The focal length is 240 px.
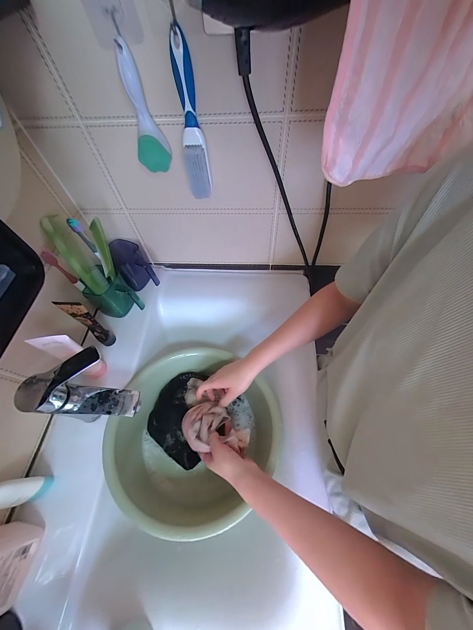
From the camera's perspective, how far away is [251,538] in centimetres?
40.0

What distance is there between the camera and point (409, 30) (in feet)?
0.473

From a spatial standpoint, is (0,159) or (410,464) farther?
(0,159)

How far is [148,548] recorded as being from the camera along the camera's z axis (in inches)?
15.15

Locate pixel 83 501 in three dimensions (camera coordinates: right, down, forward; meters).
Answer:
(-0.259, 0.317, 0.405)

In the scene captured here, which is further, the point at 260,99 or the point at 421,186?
the point at 260,99

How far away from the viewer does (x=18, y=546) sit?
31.9 cm

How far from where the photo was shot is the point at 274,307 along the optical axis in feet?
1.861

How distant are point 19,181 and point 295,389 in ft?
1.989

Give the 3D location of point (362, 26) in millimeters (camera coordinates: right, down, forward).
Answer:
(76, -174, 144)

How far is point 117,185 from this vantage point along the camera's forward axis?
1.437ft

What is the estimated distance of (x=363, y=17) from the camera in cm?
14.1

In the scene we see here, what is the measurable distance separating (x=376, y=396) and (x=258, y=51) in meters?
0.373

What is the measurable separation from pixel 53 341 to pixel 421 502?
0.483 metres

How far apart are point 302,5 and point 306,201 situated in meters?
0.261

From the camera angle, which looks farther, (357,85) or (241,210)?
(241,210)

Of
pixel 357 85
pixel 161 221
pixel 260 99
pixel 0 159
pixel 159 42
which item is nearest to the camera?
pixel 357 85

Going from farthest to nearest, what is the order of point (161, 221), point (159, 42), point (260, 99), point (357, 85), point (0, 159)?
point (161, 221) → point (0, 159) → point (260, 99) → point (159, 42) → point (357, 85)

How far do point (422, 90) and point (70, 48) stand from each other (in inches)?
17.05

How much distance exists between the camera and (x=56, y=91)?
1.073 feet

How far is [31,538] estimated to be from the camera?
1.120 feet

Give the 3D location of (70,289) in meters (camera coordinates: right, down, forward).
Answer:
(-0.326, -0.050, 0.467)

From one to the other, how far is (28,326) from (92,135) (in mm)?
338
